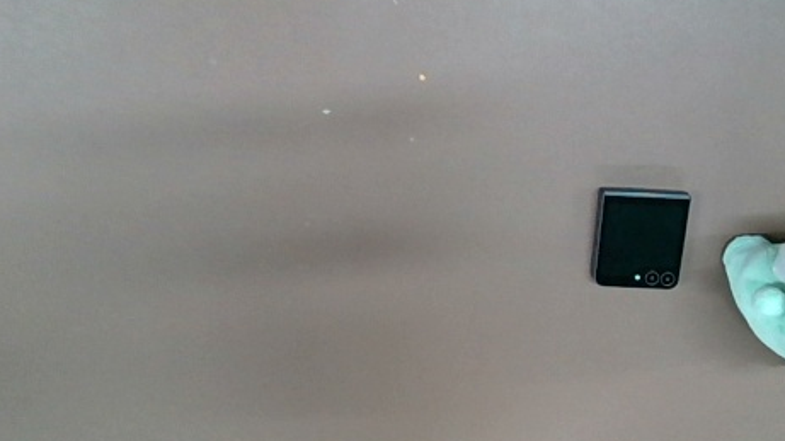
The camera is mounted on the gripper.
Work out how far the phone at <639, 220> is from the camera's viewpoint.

Approx. 0.548 metres

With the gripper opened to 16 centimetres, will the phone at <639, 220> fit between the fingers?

Yes

